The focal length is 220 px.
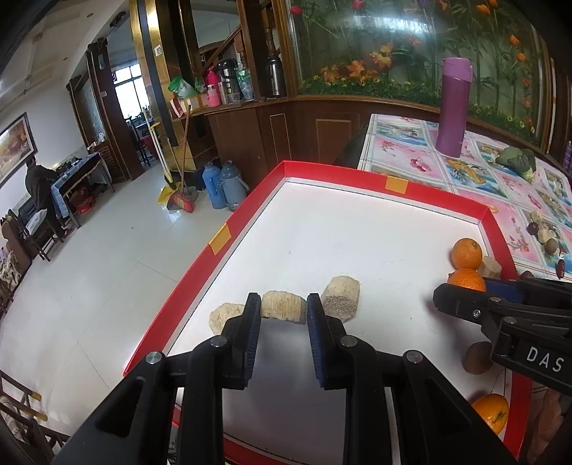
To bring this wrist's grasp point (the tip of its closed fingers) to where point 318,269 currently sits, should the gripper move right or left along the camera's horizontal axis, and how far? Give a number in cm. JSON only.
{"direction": "right", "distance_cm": 2.7}

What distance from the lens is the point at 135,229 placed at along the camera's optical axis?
1.719 m

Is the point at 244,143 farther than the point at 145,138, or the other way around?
the point at 145,138

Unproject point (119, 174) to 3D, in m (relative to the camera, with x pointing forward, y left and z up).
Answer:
(2.749, 2.675, 1.107)

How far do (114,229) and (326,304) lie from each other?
96.71 inches

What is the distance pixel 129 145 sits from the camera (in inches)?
101.05

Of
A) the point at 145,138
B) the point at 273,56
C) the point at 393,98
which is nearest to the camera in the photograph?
the point at 393,98

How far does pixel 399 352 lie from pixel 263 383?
0.087m

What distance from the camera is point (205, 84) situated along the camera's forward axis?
55.97 inches

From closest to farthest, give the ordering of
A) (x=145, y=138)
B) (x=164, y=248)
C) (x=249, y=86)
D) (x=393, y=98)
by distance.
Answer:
(x=393, y=98)
(x=249, y=86)
(x=164, y=248)
(x=145, y=138)

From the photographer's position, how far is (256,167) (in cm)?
150.6

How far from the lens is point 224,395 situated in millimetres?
106

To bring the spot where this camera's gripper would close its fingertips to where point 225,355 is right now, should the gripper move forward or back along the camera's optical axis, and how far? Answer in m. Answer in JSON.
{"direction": "back", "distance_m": 0.058}

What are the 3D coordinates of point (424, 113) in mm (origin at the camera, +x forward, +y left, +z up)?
(899, -799, 729)

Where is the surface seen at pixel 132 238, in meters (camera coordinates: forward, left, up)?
(1.618, 1.334, 0.033)

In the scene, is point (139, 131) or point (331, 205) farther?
point (139, 131)

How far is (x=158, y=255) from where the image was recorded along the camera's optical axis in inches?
55.19

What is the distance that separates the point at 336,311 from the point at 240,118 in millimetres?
1448

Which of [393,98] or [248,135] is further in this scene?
[248,135]

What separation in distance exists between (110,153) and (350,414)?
3961mm

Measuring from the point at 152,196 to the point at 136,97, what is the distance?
3.036 metres

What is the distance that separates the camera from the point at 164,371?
6.2 cm

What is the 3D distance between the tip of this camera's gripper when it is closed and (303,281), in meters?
0.035

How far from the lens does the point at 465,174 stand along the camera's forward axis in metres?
0.283

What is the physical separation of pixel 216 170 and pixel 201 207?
40.6 centimetres

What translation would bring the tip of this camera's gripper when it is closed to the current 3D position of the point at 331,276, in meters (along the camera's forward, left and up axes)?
(0.032, -0.036, 0.009)

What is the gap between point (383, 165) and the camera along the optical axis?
11.79 inches
